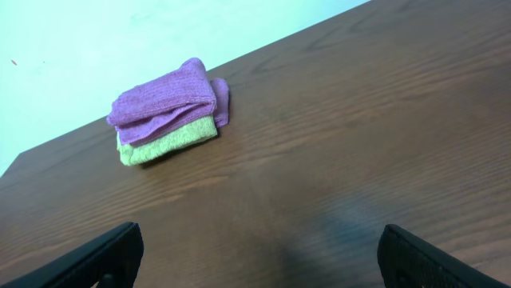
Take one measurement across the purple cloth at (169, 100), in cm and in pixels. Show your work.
Real span: about 19.1 cm
Edges: (109, 114), (228, 87)
Apparent span = sqrt((228 - 109)^2 + (114 - 87)^2) = 122 px
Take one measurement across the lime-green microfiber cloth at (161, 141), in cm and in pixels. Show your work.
Real span: about 14.3 cm
Edges: (119, 151), (216, 130)
Apparent span = sqrt((216 - 119)^2 + (151 - 130)^2) = 99 px
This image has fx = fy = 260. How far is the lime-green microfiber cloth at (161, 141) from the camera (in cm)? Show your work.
Distance from the camera = focal length * real span / apparent span = 260 * 14.3 / 99 = 37.6 cm
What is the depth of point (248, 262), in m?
0.242
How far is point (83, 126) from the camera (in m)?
0.626
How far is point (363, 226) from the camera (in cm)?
23.0
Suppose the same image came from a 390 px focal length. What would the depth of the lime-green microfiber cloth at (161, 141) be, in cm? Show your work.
Distance from the camera = focal length * real span / apparent span = 390 * 14.3 / 99 = 56.3 cm
